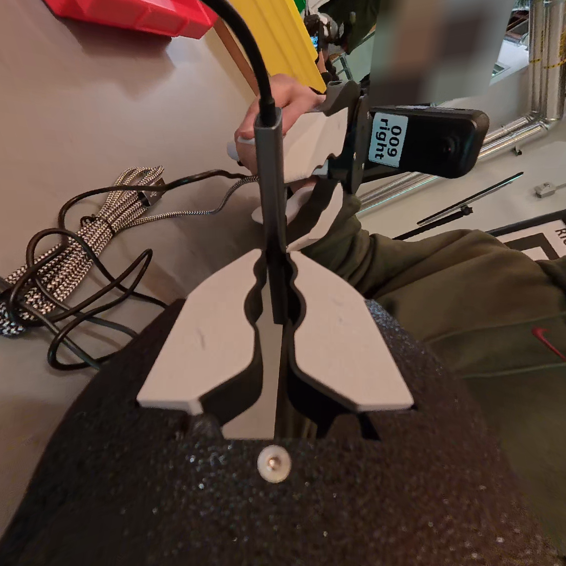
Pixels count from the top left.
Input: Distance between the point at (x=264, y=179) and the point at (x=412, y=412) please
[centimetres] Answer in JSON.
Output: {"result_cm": 8.8}
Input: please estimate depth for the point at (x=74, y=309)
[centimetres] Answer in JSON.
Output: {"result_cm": 14.7}
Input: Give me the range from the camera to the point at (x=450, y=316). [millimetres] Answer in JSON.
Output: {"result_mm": 366}
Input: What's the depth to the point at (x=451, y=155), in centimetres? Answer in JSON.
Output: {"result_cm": 20.1}
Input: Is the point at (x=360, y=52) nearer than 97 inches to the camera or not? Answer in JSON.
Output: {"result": false}
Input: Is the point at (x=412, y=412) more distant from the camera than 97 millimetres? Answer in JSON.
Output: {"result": false}
